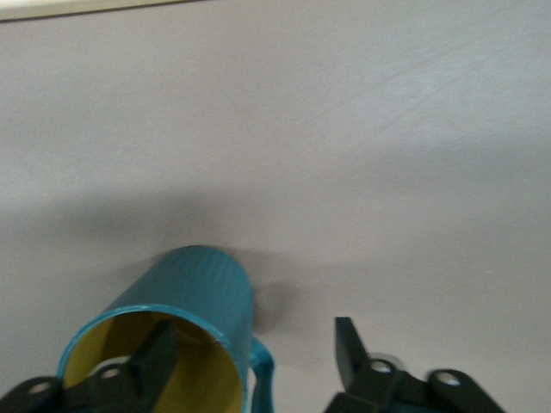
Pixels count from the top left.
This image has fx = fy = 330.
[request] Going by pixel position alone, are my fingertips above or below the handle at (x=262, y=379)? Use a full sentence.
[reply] In the camera image, the fingertips are above the handle at (x=262, y=379).
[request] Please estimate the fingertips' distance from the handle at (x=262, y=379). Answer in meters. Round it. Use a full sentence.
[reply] Distance from the claw tips to the handle at (x=262, y=379) is estimated at 0.09 m.
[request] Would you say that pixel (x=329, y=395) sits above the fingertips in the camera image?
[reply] No.
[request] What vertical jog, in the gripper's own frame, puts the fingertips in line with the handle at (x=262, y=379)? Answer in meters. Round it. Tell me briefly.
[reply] It's 0.07 m down in the gripper's frame.
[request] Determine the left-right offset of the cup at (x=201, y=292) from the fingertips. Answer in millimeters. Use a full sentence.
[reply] The lateral move that lines the hand up with the cup at (x=201, y=292) is 26 mm left.
